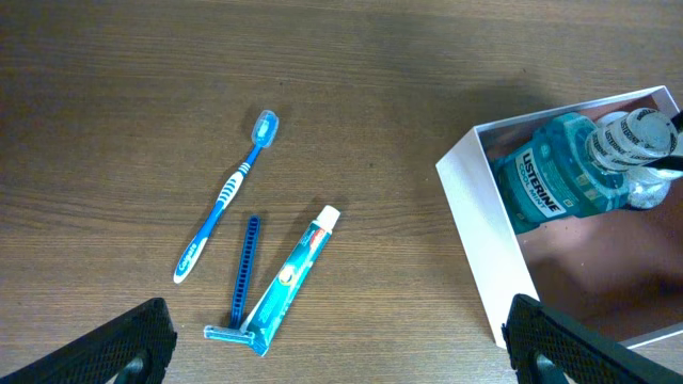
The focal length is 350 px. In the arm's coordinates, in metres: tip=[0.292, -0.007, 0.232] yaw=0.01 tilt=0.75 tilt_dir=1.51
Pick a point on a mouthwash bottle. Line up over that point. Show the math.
Mouthwash bottle: pixel (560, 180)
Going straight down, the gripper lands at: (323, 301)
Error right in the image ≈ 0.166 m
Error up in the image ≈ 0.084 m
Image right, in the arm's axes = (cos(yaw), sin(yaw)) = (cos(0.01), sin(0.01)) = (1.000, 0.010)
Image up, in the arm's axes = (-sin(yaw), cos(yaw)) = (-0.010, 1.000)
Move = error right · image right + error up · image up = 0.166 · (1.000, 0.010) + 0.084 · (-0.010, 1.000) = (0.165, 0.086) m
Goal = tip + move = (0.292, -0.007) + (0.165, 0.086) = (0.457, 0.079) m
Distance to move = √(0.165² + 0.086²) = 0.186 m
Lined up before moving (within 0.02 m)? 0.186 ≥ 0.02, so no
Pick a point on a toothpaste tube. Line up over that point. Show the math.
Toothpaste tube: pixel (261, 323)
Going straight down, the gripper lands at: (323, 301)
Error right in the image ≈ -0.053 m
Error up in the image ≈ -0.019 m
Image right, in the arm's axes = (cos(yaw), sin(yaw)) = (cos(0.01), sin(0.01)) = (1.000, 0.010)
Image up, in the arm's axes = (-sin(yaw), cos(yaw)) = (-0.010, 1.000)
Move = error right · image right + error up · image up = -0.053 · (1.000, 0.010) + (-0.019) · (-0.010, 1.000) = (-0.053, -0.020) m
Goal = tip + move = (0.292, -0.007) + (-0.053, -0.020) = (0.239, -0.027) m
Distance to move = √((-0.053)² + (-0.020)²) = 0.057 m
Lined up before moving (within 0.02 m)? 0.057 ≥ 0.02, so no
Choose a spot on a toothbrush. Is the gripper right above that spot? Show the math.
Toothbrush: pixel (264, 131)
Going straight down, the gripper lands at: (323, 301)
Error right in the image ≈ -0.062 m
Error up in the image ≈ 0.162 m
Image right, in the arm's axes = (cos(yaw), sin(yaw)) = (cos(0.01), sin(0.01)) = (1.000, 0.010)
Image up, in the arm's axes = (-sin(yaw), cos(yaw)) = (-0.010, 1.000)
Move = error right · image right + error up · image up = -0.062 · (1.000, 0.010) + 0.162 · (-0.010, 1.000) = (-0.064, 0.161) m
Goal = tip + move = (0.292, -0.007) + (-0.064, 0.161) = (0.228, 0.154) m
Distance to move = √((-0.064)² + 0.161²) = 0.173 m
Lined up (within 0.02 m)? 0.173 ≥ 0.02, so no
